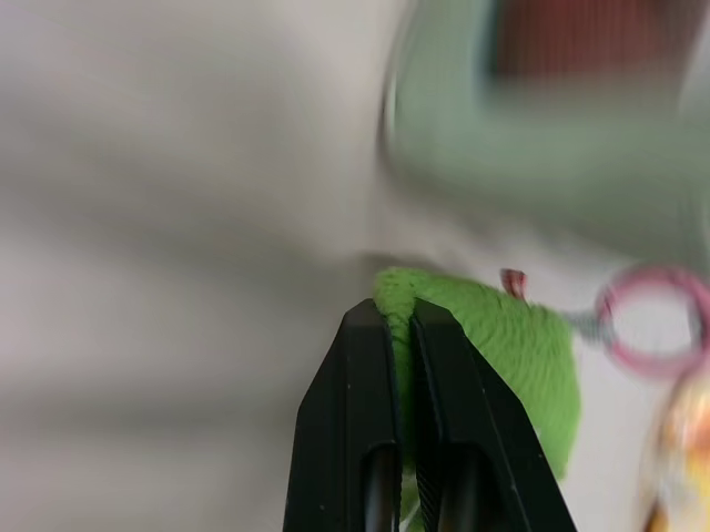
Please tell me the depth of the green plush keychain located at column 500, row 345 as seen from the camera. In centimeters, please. about 10.7 centimetres
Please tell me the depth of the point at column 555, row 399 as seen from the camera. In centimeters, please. about 11.3 centimetres
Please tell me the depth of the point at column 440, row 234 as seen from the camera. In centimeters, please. about 12.7 centimetres
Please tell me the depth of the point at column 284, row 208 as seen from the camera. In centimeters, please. about 9.5 centimetres
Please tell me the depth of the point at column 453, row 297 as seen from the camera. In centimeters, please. about 10.1 centimetres
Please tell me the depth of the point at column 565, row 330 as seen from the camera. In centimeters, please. about 11.9 centimetres
